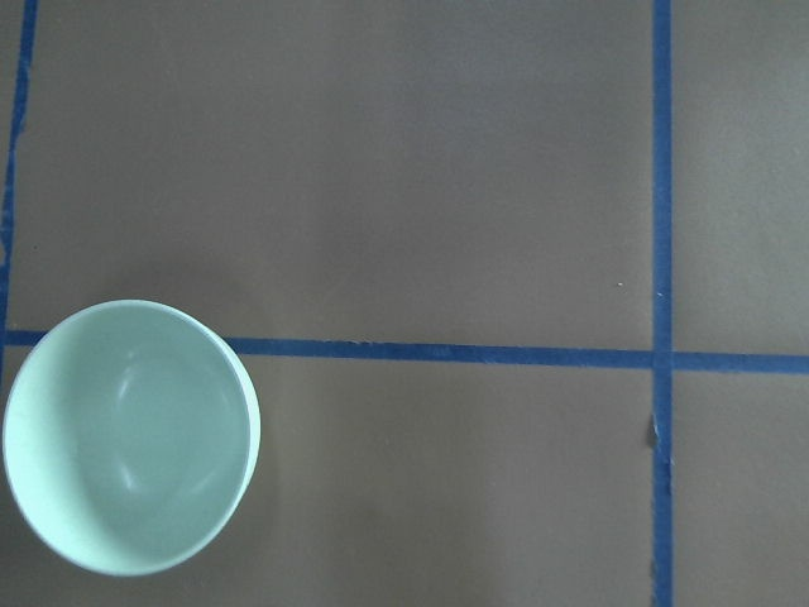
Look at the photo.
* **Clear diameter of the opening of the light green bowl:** 131 mm
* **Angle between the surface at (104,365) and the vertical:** 36 deg
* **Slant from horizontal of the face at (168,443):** 3 deg
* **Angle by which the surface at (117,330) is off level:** 63 deg
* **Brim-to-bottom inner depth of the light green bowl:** 49 mm
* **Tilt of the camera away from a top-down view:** 8 deg
